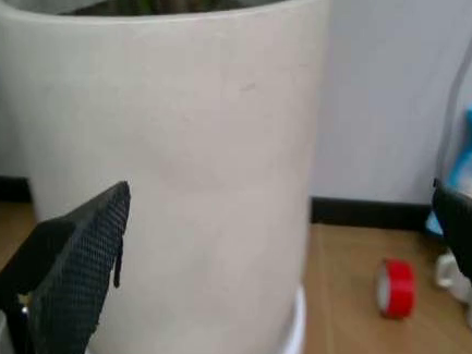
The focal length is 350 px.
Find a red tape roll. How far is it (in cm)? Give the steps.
Position in the image: (396, 289)
Opposite edges: (376, 289), (414, 289)
Span in the image = 414 − 376 = 38 px
Physical span ≈ 7.8 cm
Depth = focal length × physical span ÷ span in the image = 350 × 7.8 ÷ 38 = 71.8 cm
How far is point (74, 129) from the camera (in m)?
0.32
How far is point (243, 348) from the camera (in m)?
0.46
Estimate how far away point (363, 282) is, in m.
0.81
